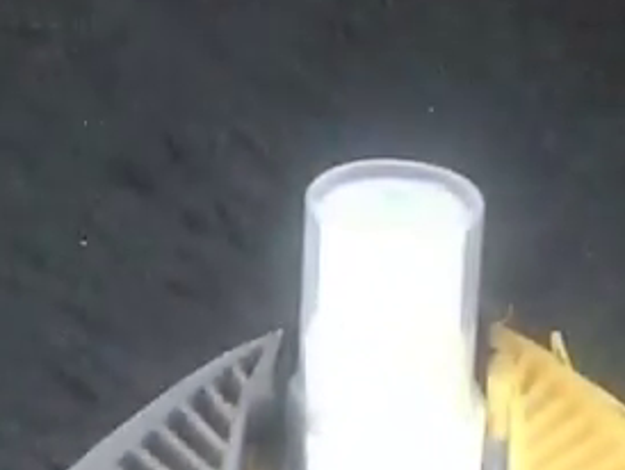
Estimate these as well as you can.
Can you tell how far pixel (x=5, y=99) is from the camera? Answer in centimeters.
22.4 cm.

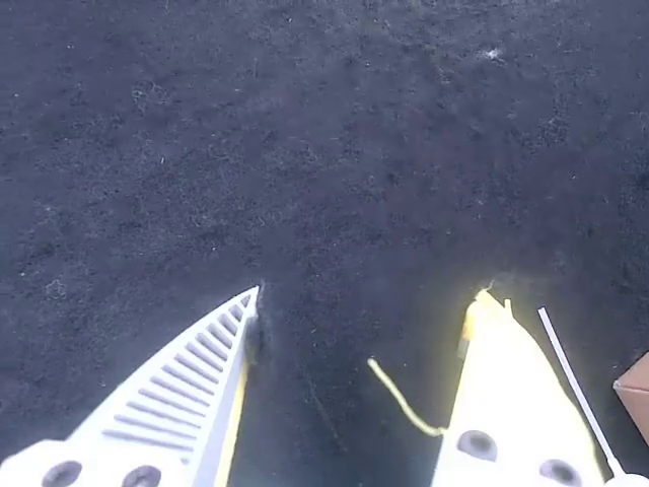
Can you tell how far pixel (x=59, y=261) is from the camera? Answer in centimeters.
19.5 cm.

